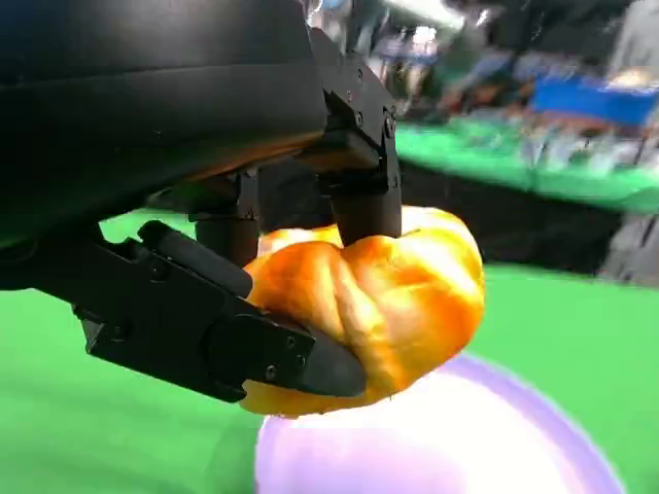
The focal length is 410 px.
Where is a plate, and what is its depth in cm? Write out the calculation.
Position in the image: (464, 443)
Opposite edges: (263, 424), (573, 424)
Span in the image = 573 - 263 = 310 px
Actual span ≈ 20.3 cm
Depth = focal length · actual span / span in the image = 410 · 20.3 / 310 = 26.8 cm
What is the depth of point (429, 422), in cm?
27.4
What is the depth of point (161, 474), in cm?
22.2
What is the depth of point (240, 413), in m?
0.269
